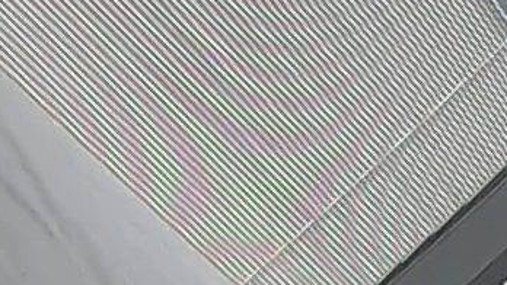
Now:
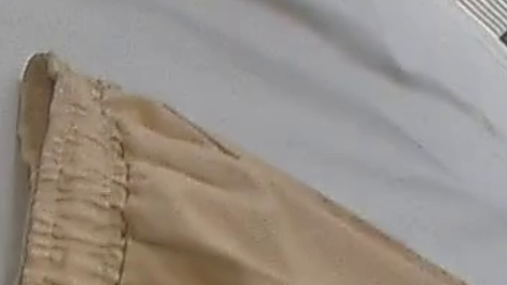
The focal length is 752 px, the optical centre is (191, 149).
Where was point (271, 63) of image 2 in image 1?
out of view
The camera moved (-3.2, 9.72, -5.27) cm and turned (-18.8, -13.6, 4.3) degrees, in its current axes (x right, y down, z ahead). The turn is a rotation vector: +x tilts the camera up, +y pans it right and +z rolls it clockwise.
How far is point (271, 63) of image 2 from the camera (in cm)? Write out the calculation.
Same point in image 1: out of view, so can't triangulate
Estimated depth ≈ 48.0 cm
